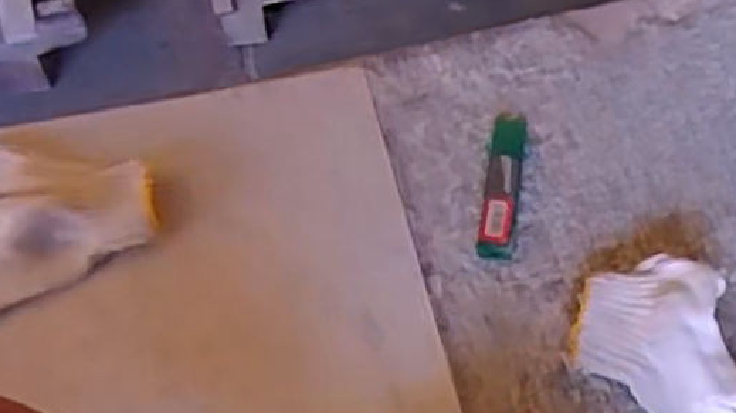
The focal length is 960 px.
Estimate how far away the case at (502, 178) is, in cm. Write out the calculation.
Edge pixels: (512, 115), (493, 260)
Real size ≈ 10.1 cm
Apparent size = √((512 − 493)² + (260 − 115)²) = 146 px
Distance = focal length × real size ÷ apparent size = 960 × 10.1 ÷ 146 = 66.4 cm
